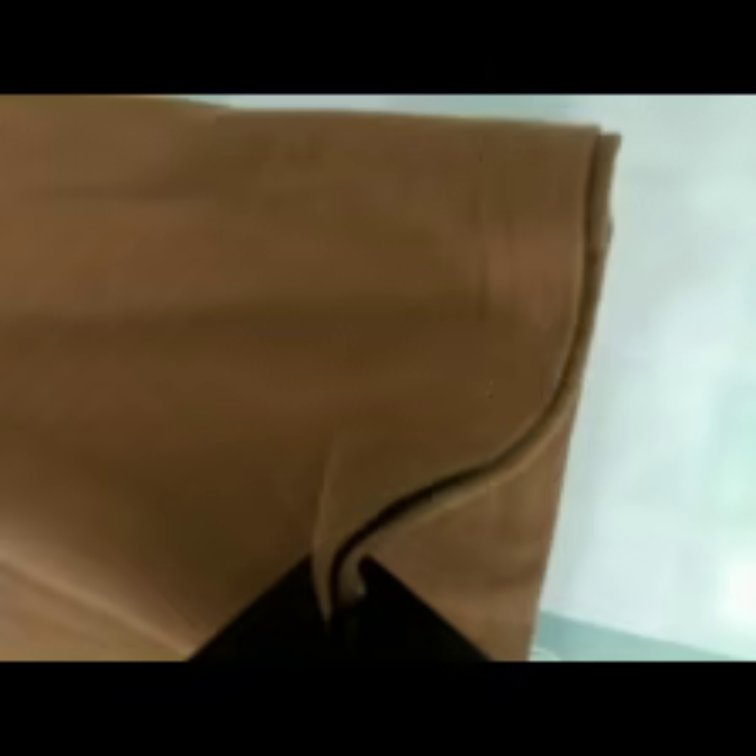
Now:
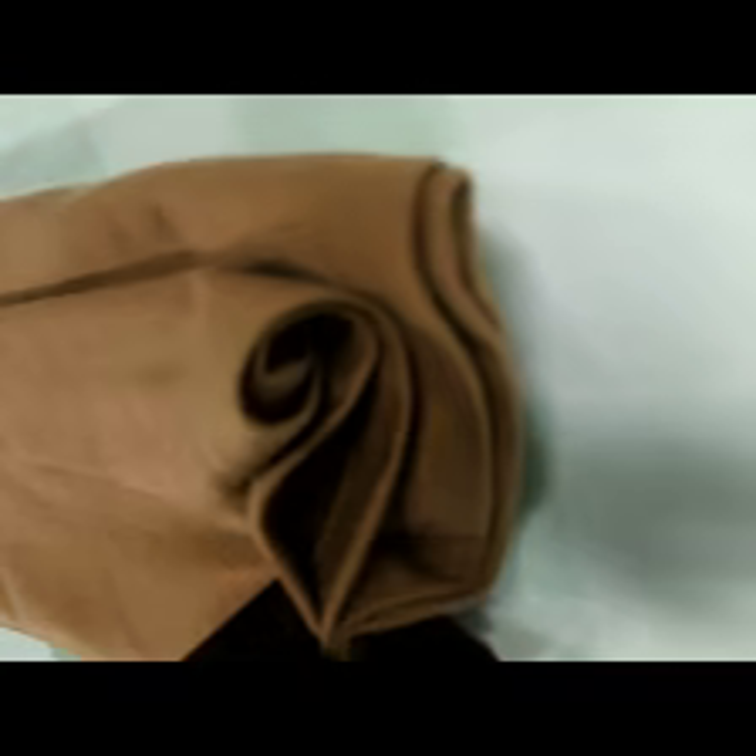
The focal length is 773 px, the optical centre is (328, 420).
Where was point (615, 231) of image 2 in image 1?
[620, 244]
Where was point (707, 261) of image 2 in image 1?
[670, 274]
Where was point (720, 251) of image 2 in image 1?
[680, 270]
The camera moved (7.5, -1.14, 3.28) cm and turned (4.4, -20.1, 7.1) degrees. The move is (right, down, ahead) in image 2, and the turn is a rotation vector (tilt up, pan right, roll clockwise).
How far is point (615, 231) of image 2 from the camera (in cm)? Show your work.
Same point in image 1: (620, 244)
Lens distortion: small
With the camera's turn undone = (620, 244) rotated by (-4.4, 20.1, -7.1) degrees = (956, 213)
Shift in x = 956 - 615 = 341 px
Pixels from centre = 956 - 328 = 628 px
Depth = (focal length * move right - pixels from centre * move ahead) / shift = (773 * 7.5 - 628 * 3.28) / 341 = (5797.5 - 2059.84) / 341 = 3737.66 / 341 = 11.0 cm
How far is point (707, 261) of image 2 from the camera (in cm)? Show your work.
Same point in image 1: (670, 274)
Lens distortion: small
With the camera's turn undone = (670, 274) rotated by (-4.4, 20.1, -7.1) degrees = (1038, 235)
Shift in x = 1038 - 707 = 331 px
Pixels from centre = 1038 - 328 = 710 px
Depth = (focal length * move right - pixels from centre * move ahead) / shift = (773 * 7.5 - 710 * 3.28) / 331 = (5797.5 - 2328.8) / 331 = 3468.7 / 331 = 10.5 cm
